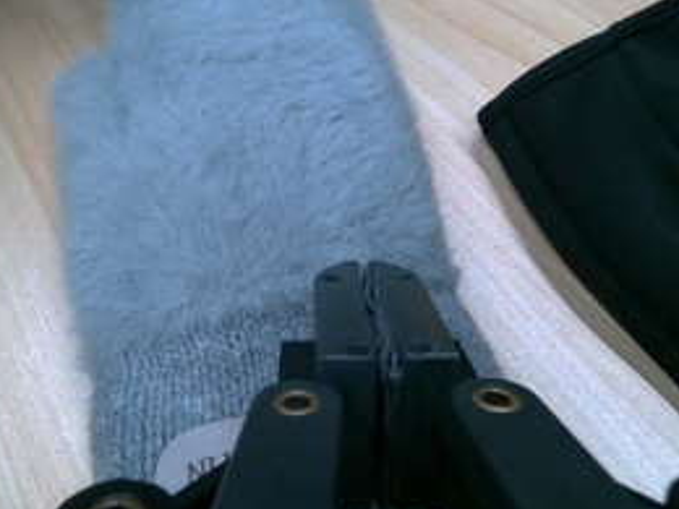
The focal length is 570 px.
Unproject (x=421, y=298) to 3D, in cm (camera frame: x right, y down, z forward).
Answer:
(1.3, 0.7, 9.0)

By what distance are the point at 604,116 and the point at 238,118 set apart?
0.091 m

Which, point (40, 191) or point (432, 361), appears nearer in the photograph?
point (432, 361)

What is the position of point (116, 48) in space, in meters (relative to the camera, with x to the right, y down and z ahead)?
(-0.070, -0.064, 0.175)

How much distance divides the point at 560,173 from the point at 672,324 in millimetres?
41

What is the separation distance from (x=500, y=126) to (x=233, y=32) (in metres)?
0.081

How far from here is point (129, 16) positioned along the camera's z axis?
0.176 m

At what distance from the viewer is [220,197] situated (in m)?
0.134

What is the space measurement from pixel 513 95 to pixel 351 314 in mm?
92

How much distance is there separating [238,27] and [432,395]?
133mm

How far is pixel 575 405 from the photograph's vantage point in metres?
0.125

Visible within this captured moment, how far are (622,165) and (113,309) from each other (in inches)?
4.72

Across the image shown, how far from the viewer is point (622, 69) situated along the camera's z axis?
0.482 ft

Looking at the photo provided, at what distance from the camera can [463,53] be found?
0.588ft

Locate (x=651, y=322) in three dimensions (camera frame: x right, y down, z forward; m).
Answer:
(0.069, 0.015, 0.128)

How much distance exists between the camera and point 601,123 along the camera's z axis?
0.140 meters

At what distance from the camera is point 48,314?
0.465ft

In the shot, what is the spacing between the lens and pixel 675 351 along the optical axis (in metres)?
0.125

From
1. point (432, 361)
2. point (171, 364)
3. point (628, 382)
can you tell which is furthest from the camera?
point (628, 382)

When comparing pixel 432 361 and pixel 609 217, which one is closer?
pixel 432 361

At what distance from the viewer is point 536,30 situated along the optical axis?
18.2cm

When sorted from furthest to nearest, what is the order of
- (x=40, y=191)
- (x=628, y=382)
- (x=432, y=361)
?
(x=40, y=191) → (x=628, y=382) → (x=432, y=361)

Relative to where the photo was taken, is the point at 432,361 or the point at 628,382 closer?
the point at 432,361
